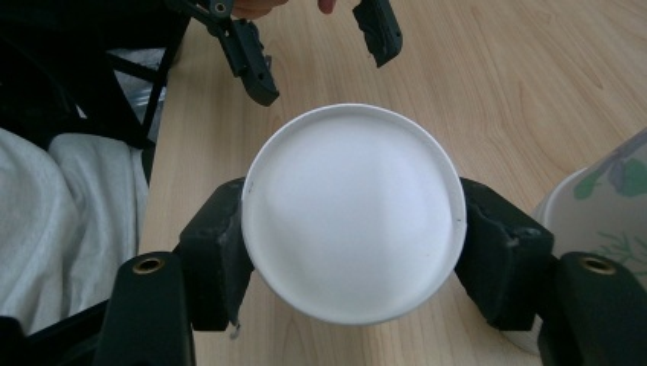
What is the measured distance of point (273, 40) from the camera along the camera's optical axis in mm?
384

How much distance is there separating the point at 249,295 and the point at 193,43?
0.320m

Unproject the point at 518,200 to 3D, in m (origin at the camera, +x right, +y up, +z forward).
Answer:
(0.145, -0.013, 0.245)

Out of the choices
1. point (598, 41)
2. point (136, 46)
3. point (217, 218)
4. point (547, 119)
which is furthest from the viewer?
point (136, 46)

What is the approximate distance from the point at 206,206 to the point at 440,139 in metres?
0.243

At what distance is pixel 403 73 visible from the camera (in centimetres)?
32.5

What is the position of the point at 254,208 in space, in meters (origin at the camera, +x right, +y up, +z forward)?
(-0.017, -0.006, 0.083)

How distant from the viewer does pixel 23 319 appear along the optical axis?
227mm

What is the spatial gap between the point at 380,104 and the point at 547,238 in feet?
0.850

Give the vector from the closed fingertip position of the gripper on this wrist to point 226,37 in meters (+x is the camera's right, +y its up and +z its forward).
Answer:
(-0.057, 0.079, 0.052)

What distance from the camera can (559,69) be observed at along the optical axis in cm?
29.8

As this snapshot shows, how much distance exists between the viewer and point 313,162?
85 mm

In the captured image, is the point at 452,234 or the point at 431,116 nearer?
the point at 452,234

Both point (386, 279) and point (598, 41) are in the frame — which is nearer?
point (386, 279)

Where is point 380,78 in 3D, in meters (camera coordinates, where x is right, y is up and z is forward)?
(0.057, 0.103, 0.327)

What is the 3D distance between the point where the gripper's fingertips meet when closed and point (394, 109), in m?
0.215

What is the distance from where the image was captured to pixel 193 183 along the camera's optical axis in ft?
0.989

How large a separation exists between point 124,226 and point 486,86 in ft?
1.166

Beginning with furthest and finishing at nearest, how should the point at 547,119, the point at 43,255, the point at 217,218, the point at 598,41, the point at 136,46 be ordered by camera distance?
1. the point at 136,46
2. the point at 598,41
3. the point at 547,119
4. the point at 43,255
5. the point at 217,218

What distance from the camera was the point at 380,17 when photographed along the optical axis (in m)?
0.192

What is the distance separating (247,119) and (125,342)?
29.5 cm

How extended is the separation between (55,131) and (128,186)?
0.113 m

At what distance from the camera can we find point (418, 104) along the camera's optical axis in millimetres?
304

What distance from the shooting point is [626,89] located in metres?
0.277

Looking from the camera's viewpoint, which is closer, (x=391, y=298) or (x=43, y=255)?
(x=391, y=298)

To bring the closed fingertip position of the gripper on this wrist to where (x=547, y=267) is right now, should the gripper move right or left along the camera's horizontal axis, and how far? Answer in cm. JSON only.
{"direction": "right", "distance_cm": 3.8}

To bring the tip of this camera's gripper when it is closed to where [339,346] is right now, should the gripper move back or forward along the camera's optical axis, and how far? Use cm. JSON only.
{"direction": "forward", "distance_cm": 10.4}
